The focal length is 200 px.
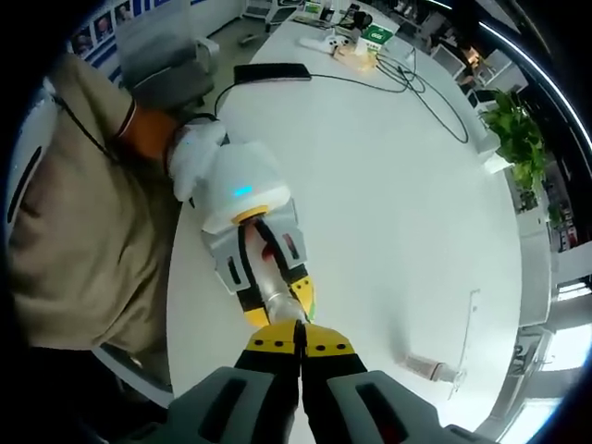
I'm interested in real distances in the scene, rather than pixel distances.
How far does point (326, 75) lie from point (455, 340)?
663 millimetres

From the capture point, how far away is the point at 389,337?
242mm

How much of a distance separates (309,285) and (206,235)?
108mm

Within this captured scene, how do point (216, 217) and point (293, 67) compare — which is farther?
point (293, 67)

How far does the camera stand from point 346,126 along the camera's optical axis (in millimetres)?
318

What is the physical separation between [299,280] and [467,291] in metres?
0.399

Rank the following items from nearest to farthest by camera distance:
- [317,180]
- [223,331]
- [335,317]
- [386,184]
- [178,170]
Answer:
[178,170] < [223,331] < [335,317] < [317,180] < [386,184]

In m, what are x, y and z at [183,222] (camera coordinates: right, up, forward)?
(-0.153, 0.007, 0.214)

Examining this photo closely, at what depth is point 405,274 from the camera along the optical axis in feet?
0.897

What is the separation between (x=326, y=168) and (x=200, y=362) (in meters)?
0.320

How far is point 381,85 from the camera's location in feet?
1.334

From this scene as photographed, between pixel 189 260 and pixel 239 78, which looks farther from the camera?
pixel 239 78

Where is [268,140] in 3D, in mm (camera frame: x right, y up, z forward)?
(-54, 133, 271)

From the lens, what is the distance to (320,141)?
0.294m

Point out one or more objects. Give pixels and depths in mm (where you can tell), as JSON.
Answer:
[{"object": "bottle", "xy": [276, 298]}, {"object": "plant", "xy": [518, 139]}, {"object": "cover", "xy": [431, 367], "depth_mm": 170}]

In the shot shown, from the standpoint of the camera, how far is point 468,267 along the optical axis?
32.2 centimetres

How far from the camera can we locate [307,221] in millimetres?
254

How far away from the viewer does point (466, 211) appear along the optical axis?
36.4 cm
